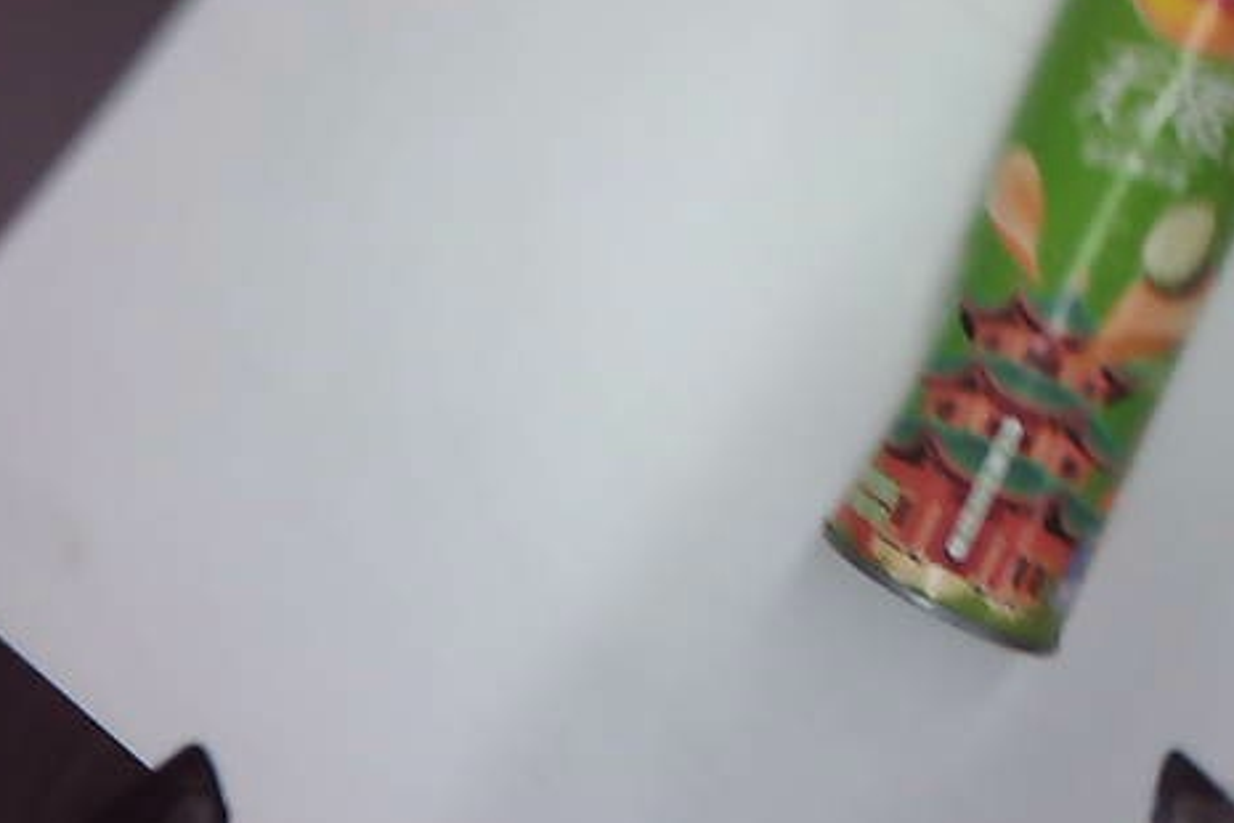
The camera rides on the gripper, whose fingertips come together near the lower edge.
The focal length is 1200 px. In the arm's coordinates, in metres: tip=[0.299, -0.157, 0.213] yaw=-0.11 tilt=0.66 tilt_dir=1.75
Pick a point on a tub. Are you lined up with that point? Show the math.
Tub: pixel (1118, 203)
Going straight down, the gripper lands at: (930, 571)
Error right in the picture ≈ 0.044 m
Error up in the picture ≈ 0.087 m
Picture right, in the arm's axes = (cos(yaw), sin(yaw)) = (cos(-0.11), sin(-0.11)) = (0.994, -0.110)
Picture up, in the arm's axes = (-sin(yaw), cos(yaw)) = (0.110, 0.994)
Move = error right × picture right + error up × picture up = 0.044 × (0.994, -0.110) + 0.087 × (0.110, 0.994) = (0.053, 0.082) m
Goal = tip + move = (0.299, -0.157) + (0.053, 0.082) = (0.352, -0.075) m
Distance to move = √(0.053² + 0.082²) = 0.098 m
Lined up (within 0.02 m)? 0.098 ≥ 0.02, so no
